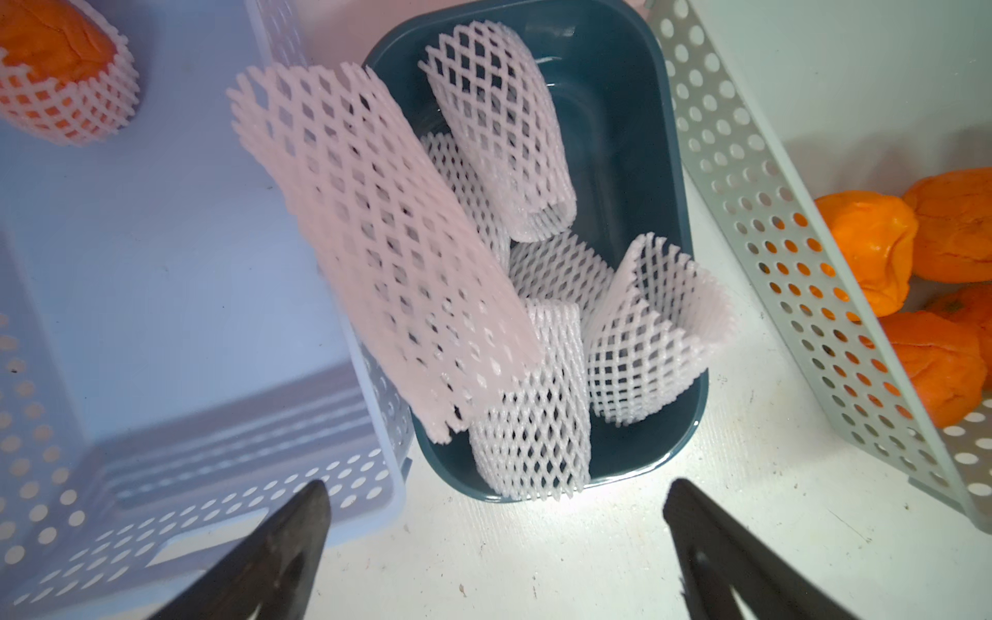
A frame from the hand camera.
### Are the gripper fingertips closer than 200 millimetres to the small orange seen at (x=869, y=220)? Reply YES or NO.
NO

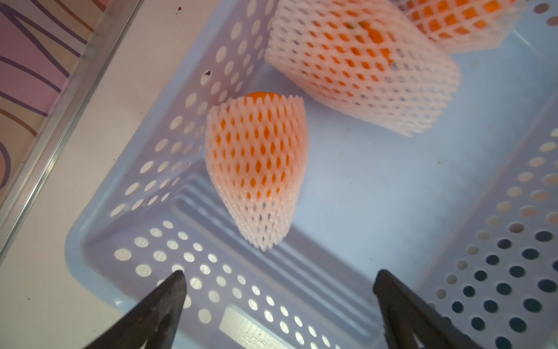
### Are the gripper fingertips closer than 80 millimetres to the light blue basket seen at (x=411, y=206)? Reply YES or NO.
NO

